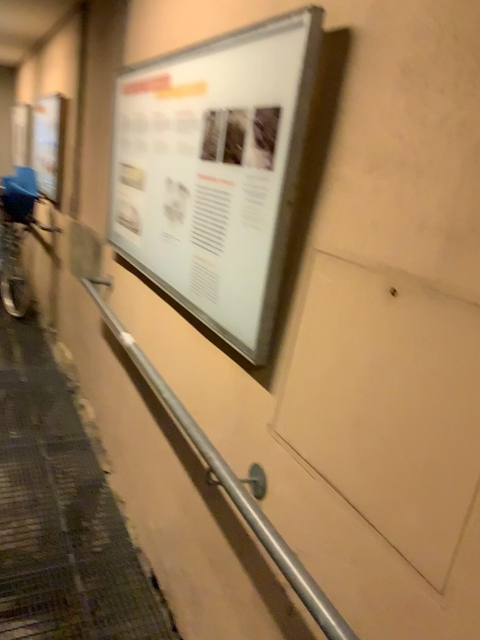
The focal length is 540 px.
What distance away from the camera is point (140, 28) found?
7.92 feet

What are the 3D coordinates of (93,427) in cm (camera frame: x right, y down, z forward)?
(-86, 63, 318)

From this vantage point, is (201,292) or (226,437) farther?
(201,292)

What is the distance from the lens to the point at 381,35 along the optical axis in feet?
3.66

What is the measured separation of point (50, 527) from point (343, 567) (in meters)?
1.58

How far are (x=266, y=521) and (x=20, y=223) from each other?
422 centimetres

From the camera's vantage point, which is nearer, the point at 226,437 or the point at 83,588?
the point at 226,437

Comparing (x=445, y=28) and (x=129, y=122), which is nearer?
(x=445, y=28)

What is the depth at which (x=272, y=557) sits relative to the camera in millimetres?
1290

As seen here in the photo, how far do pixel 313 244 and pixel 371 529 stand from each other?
65cm

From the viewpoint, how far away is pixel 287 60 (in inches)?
58.6

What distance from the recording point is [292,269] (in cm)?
147

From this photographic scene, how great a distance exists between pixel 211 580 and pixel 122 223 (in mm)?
1551

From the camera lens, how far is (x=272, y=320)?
1.52 m

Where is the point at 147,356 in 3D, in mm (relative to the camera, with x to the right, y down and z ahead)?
(-380, 149, 2214)

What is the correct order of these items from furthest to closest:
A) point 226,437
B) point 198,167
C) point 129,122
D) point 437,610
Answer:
point 129,122, point 198,167, point 226,437, point 437,610

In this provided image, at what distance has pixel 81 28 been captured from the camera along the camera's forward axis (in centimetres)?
395

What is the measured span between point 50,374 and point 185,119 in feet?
7.87

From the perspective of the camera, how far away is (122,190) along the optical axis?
2.50 m

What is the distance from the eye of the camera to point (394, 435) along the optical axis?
107 centimetres

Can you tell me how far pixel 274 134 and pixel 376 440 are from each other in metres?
0.83

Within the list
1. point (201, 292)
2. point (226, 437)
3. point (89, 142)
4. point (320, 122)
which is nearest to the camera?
point (320, 122)

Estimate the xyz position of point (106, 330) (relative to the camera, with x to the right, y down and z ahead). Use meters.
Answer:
(-0.70, 0.06, 2.84)
